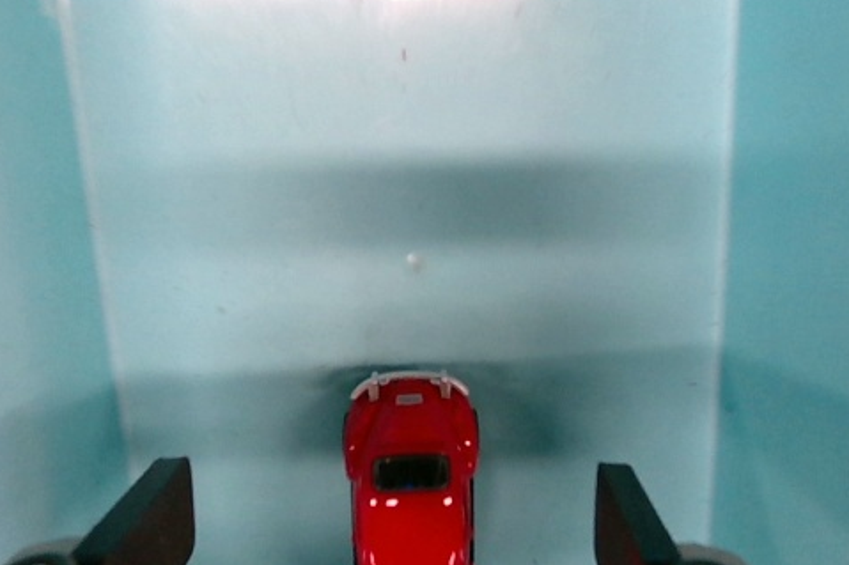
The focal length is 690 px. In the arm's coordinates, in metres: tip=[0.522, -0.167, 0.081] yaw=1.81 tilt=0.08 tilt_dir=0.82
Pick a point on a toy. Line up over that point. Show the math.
Toy: pixel (410, 530)
Where the gripper would land: (403, 357)
Offset right in the image ≈ 0.002 m
Offset up in the image ≈ -0.035 m
Image right, in the arm's axes = (cos(yaw), sin(yaw)) = (cos(1.81), sin(1.81)) = (-0.237, 0.972)
Image up, in the arm's axes = (-sin(yaw), cos(yaw)) = (-0.972, -0.237)
Move = offset right × image right + offset up × image up = 0.002 × (-0.237, 0.972) + (-0.035) × (-0.972, -0.237) = (0.034, 0.010) m
Target = tip + move = (0.522, -0.167) + (0.034, 0.010) = (0.556, -0.157) m
Distance to move = √(0.034² + 0.010²) = 0.035 m
Lined up to begin with (within 0.02 m)? 0.035 ≥ 0.02, so no
